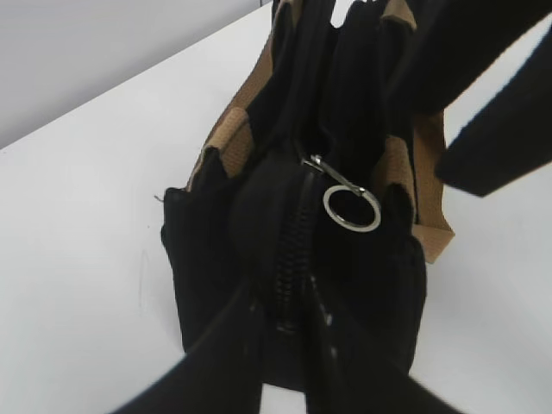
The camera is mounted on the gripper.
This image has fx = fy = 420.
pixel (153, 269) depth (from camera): 0.322 metres
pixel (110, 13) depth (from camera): 0.452 metres
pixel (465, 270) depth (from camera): 0.314 metres
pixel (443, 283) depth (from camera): 0.308 metres
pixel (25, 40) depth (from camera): 0.418 metres
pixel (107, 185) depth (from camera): 0.365 metres
